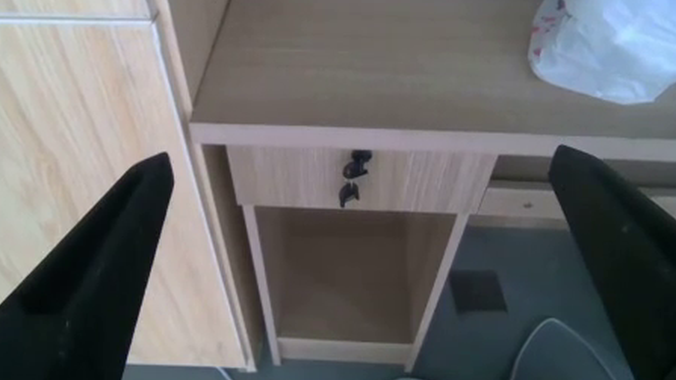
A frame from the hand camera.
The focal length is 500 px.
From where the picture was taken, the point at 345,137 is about 48.9 centimetres away.
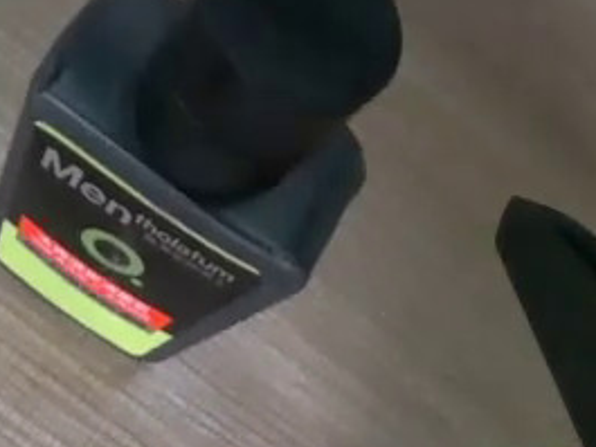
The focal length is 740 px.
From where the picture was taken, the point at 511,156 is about 30.8 centimetres away.
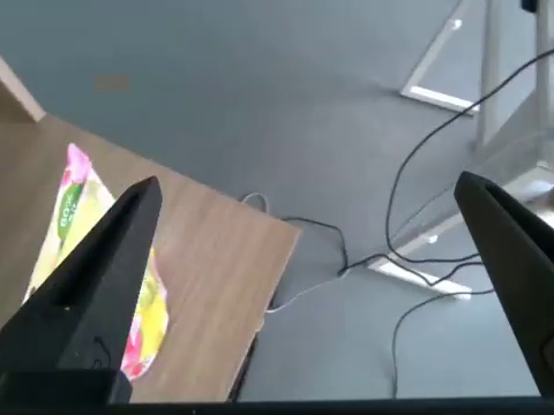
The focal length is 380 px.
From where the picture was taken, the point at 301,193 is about 127.1 centimetres away.
